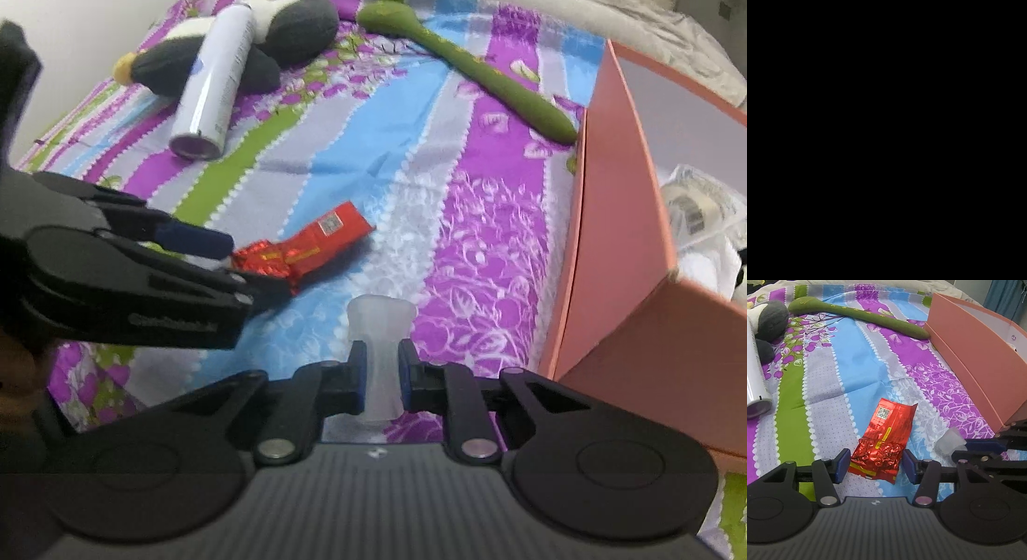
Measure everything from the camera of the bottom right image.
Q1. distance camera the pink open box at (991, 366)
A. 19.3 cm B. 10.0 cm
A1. A. 19.3 cm

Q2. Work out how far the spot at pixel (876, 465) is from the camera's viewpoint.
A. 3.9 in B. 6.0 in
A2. B. 6.0 in

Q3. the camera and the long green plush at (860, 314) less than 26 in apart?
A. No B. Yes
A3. B. Yes

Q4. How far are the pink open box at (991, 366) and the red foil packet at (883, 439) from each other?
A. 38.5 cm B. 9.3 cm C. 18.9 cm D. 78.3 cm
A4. C. 18.9 cm

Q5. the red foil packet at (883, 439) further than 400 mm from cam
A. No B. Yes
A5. A. No

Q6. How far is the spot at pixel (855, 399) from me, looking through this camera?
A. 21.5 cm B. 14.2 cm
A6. A. 21.5 cm

